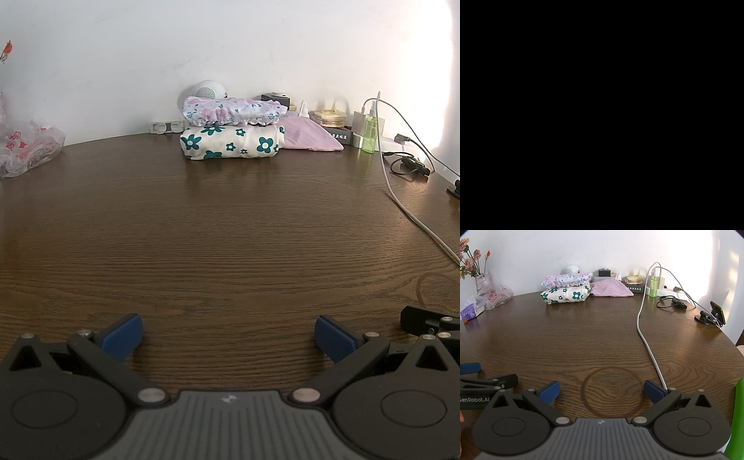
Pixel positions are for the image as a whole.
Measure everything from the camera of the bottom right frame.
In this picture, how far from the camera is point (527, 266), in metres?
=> Depth: 0.57 metres.
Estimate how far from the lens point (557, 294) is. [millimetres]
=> Point (557, 294) sits about 378 millimetres away.
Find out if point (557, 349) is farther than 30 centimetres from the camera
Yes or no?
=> no
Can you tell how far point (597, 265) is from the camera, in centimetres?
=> Somewhere near 56 centimetres.
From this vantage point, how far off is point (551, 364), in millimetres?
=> Around 192 millimetres.
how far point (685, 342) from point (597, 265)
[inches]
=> ~22 inches
